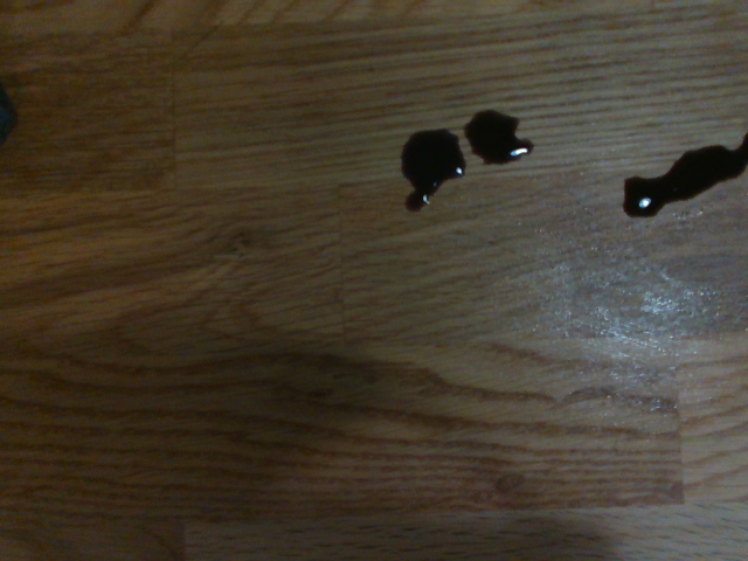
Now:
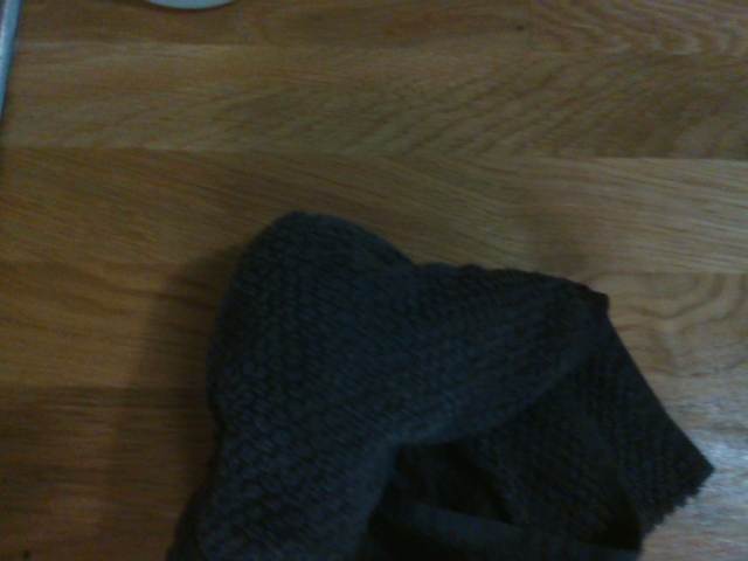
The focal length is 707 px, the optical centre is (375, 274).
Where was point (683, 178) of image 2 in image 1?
out of view
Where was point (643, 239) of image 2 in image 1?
out of view
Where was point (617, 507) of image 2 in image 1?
out of view
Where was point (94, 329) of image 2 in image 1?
out of view
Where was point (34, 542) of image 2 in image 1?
out of view
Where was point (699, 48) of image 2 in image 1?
out of view
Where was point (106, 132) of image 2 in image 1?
out of view
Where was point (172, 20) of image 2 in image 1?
out of view
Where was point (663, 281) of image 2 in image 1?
out of view
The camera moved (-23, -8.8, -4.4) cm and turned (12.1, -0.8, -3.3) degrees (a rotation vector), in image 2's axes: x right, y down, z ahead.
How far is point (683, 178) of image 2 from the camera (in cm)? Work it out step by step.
In image 1: out of view, so can't triangulate
Depth ≈ 29.5 cm
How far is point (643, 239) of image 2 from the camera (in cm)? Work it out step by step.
In image 1: out of view, so can't triangulate
Depth ≈ 28.9 cm
